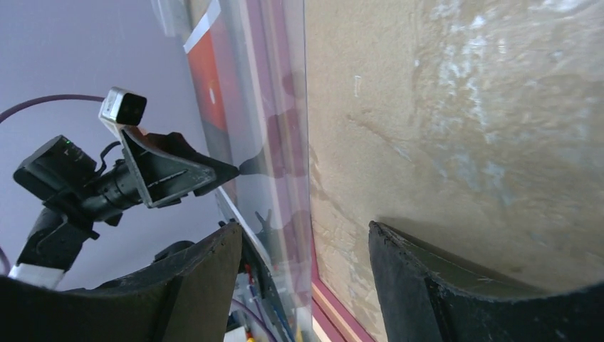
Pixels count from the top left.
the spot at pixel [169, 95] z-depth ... 714 millimeters
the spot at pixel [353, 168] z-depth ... 157 millimeters
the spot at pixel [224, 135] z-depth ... 465 millimeters
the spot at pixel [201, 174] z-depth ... 359 millimeters
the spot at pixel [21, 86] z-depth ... 599 millimeters
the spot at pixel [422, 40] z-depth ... 99 millimeters
